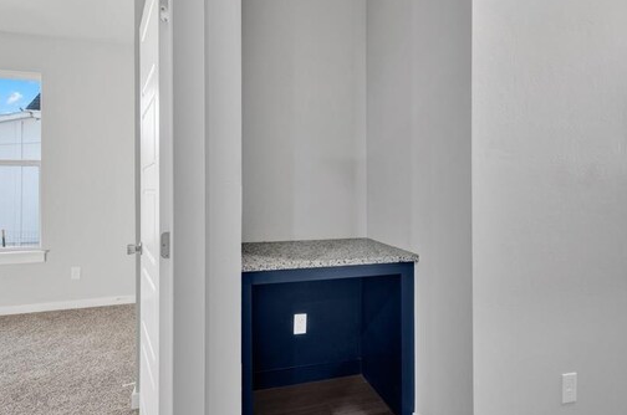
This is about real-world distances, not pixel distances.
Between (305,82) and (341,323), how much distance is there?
4.79 ft

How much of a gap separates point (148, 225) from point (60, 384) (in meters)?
1.53

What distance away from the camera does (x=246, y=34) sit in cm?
229

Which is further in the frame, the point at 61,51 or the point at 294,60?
the point at 61,51

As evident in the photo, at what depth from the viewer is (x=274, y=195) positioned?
2.36 metres

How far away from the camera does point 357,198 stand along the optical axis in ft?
8.18

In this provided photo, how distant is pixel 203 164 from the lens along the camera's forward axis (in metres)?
1.33

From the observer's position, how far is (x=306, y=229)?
2.43m

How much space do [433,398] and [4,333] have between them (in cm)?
339

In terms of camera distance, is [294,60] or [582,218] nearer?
[582,218]

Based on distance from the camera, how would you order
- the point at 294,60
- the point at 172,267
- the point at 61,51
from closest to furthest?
the point at 172,267 < the point at 294,60 < the point at 61,51

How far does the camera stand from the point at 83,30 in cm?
368

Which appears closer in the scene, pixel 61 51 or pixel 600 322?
pixel 600 322

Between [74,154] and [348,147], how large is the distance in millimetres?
2925

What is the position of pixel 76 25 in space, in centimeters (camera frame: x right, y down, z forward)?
(-207, -160, 356)

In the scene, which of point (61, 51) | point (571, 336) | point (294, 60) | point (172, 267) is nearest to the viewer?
point (172, 267)

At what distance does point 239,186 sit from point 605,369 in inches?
65.7

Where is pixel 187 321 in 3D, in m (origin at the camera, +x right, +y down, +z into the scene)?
(-0.40, 0.36, 1.33)

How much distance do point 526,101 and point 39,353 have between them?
3443 millimetres

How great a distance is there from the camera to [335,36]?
2.43m

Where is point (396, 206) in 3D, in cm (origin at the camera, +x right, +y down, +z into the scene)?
(44, 0, 212)

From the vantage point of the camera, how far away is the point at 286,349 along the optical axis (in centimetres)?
239

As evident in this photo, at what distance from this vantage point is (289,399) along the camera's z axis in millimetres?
2274
